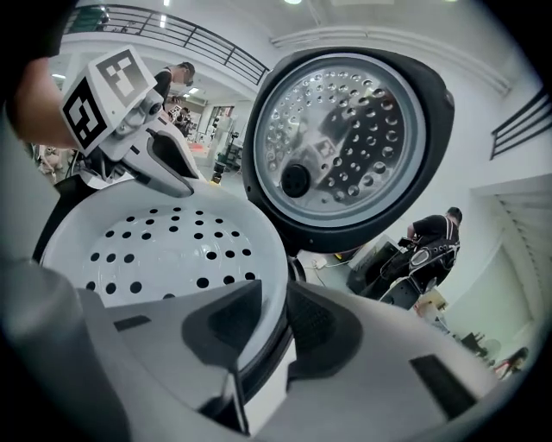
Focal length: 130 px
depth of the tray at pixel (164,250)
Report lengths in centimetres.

11.3

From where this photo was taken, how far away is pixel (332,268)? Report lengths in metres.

1.834

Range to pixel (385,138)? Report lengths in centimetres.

9.5

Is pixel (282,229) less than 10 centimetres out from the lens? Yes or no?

no

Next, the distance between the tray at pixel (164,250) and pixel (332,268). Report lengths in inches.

83.0

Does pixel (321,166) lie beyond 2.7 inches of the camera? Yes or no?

yes

